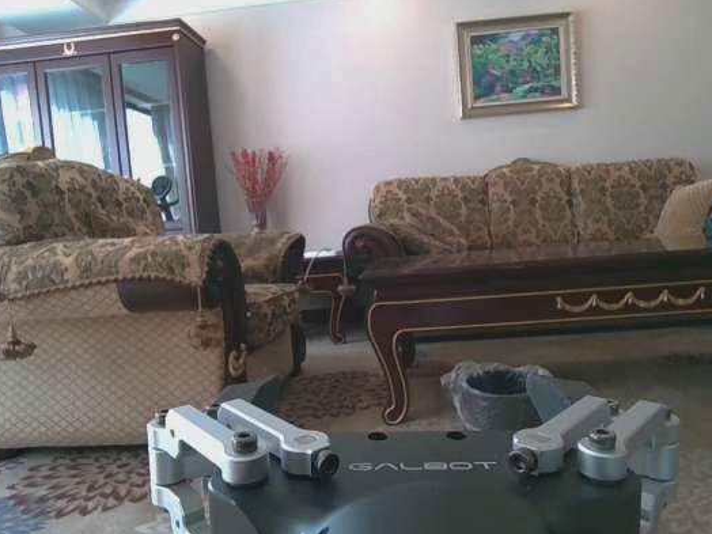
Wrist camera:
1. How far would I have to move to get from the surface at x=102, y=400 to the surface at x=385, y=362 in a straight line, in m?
0.865 metres
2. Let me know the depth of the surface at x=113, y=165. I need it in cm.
348.4 centimetres
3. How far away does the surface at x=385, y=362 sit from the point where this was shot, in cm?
174.7 centimetres
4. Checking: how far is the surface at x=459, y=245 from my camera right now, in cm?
293.6 centimetres
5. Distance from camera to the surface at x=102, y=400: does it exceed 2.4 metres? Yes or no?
no
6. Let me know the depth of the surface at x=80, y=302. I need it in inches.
58.7 inches
